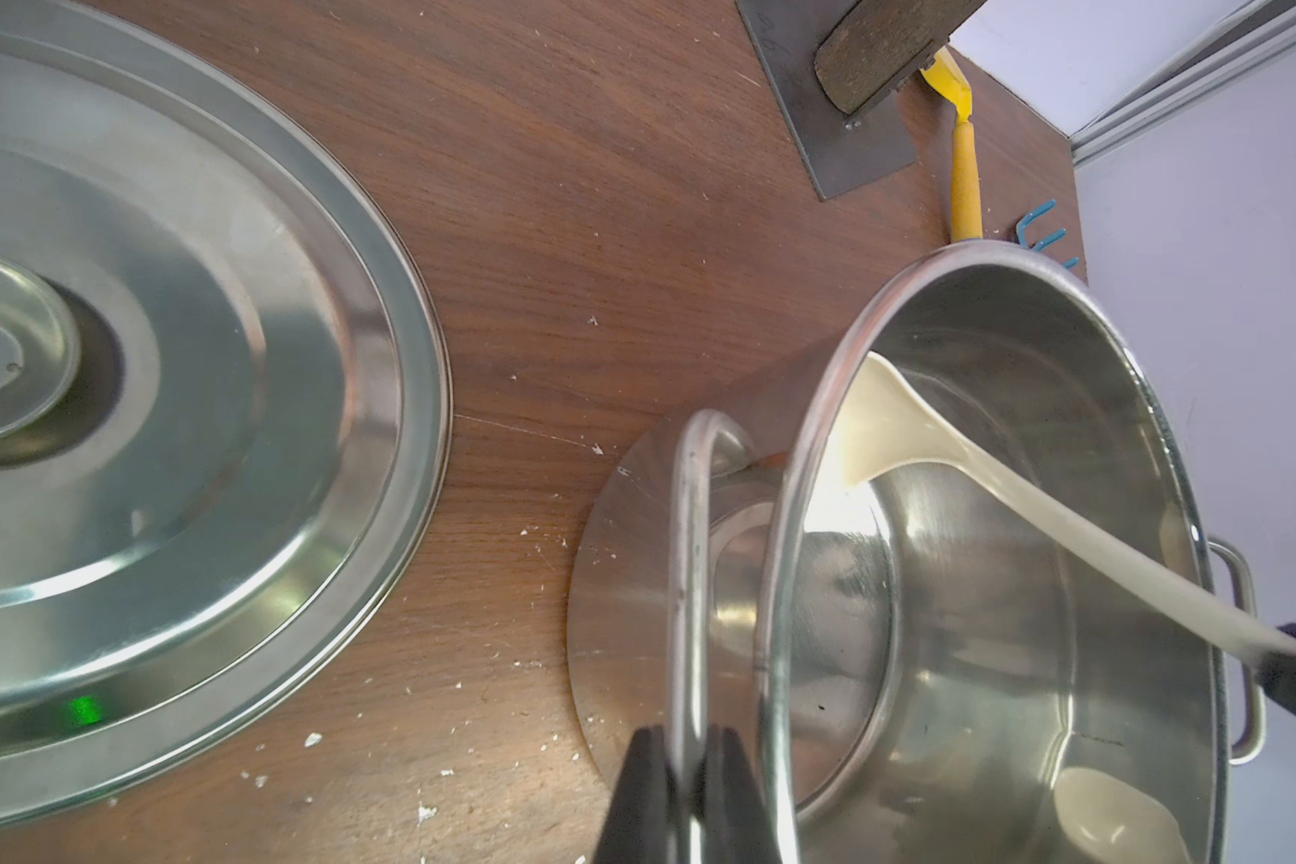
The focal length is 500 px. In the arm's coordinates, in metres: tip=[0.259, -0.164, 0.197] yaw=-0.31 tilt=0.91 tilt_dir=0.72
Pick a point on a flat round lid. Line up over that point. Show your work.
Flat round lid: pixel (199, 432)
Where the gripper would land: (480, 645)
Error right in the image ≈ -0.111 m
Error up in the image ≈ 0.078 m
Image right, in the arm's axes = (cos(yaw), sin(yaw)) = (cos(-0.31), sin(-0.31)) = (0.952, -0.305)
Image up, in the arm's axes = (-sin(yaw), cos(yaw)) = (0.305, 0.952)
Move = error right * image right + error up * image up = -0.111 * (0.952, -0.305) + 0.078 * (0.305, 0.952) = (-0.082, 0.108) m
Target = tip + move = (0.259, -0.164) + (-0.082, 0.108) = (0.177, -0.056) m
Distance to move = sqrt((-0.082)^2 + 0.108^2) = 0.136 m
Lined up before the move (within 0.02 m)? 0.136 >= 0.02, so no
